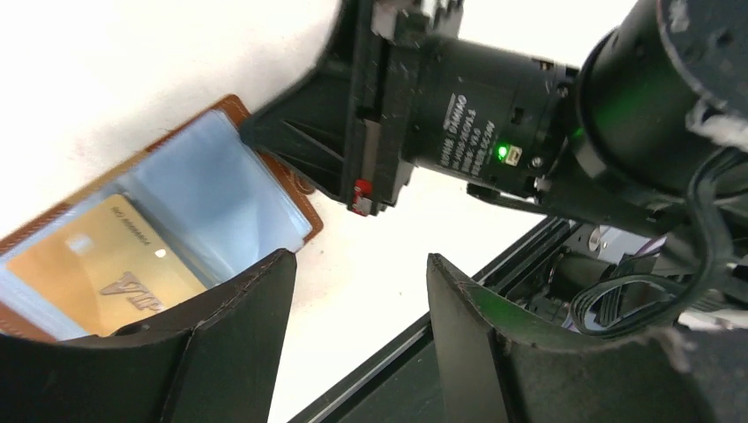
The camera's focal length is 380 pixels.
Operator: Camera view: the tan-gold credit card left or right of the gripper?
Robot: From what I can see, left.
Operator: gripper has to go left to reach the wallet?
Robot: Yes
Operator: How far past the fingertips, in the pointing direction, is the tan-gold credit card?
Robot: Roughly 0.7 inches.
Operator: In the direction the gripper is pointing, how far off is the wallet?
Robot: Around 1.2 inches forward.
